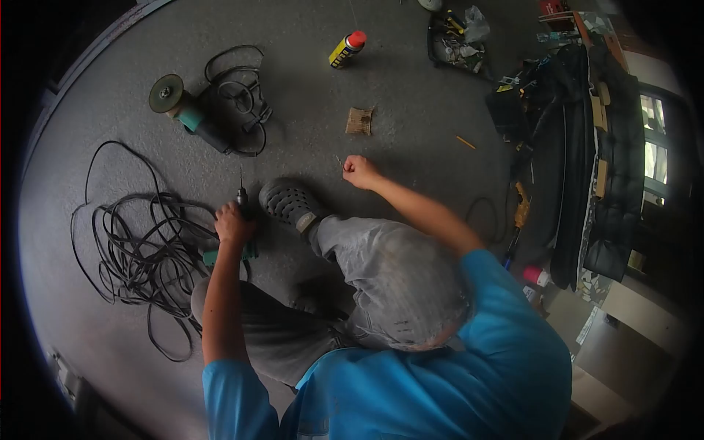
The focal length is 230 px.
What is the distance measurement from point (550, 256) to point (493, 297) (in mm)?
1808

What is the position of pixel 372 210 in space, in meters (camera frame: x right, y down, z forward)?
(0.029, -0.046, 0.718)

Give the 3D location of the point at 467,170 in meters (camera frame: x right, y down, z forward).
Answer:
(0.422, -0.220, 0.823)

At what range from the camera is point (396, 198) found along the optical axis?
17.17 inches

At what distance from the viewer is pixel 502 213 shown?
1009mm

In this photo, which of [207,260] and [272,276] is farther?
[272,276]

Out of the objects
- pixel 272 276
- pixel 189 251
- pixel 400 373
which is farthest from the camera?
pixel 272 276

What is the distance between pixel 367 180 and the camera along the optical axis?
491 millimetres

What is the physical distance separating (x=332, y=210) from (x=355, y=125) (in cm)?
25.0

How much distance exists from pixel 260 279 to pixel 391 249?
52.0 centimetres

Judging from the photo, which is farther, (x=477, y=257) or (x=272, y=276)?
(x=272, y=276)

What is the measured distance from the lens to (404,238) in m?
0.24

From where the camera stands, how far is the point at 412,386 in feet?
0.61

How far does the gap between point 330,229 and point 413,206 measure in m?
0.16

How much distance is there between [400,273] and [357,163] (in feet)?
1.19

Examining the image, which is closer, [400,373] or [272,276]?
[400,373]

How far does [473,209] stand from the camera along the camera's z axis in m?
0.91

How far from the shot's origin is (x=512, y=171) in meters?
0.96

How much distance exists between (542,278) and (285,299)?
164.8cm

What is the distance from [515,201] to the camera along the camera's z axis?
1034 mm

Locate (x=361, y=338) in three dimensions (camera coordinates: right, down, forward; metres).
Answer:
(-0.003, 0.203, 0.367)

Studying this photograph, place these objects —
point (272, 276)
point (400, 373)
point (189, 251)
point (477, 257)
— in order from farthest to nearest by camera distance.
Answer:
point (272, 276), point (189, 251), point (477, 257), point (400, 373)

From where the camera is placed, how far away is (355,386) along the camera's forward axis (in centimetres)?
21.4
